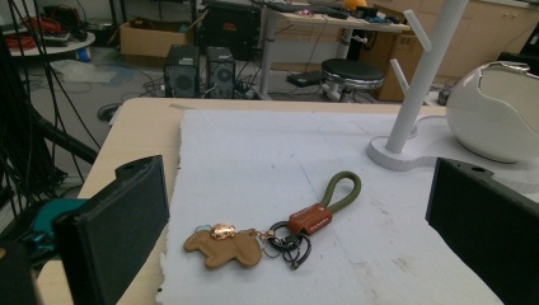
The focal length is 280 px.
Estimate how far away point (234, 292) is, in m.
0.182
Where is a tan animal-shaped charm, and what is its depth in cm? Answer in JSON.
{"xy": [238, 247], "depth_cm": 20.5}
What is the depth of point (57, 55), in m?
2.229
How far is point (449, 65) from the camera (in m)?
2.629
